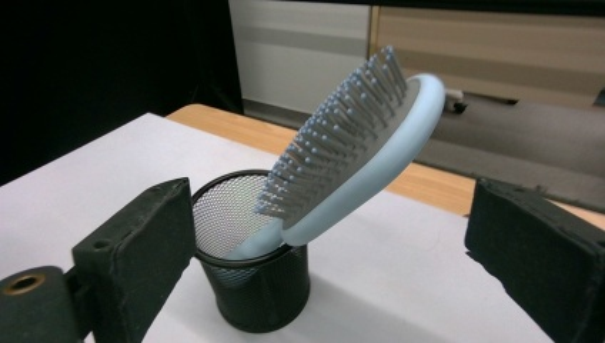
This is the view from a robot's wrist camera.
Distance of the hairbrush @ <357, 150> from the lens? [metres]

0.126 metres

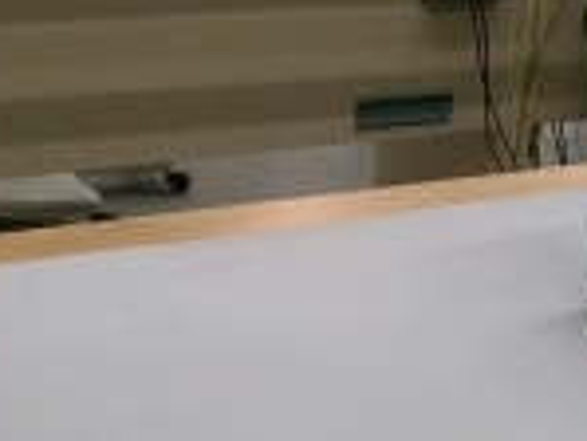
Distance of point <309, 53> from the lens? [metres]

1.569 metres

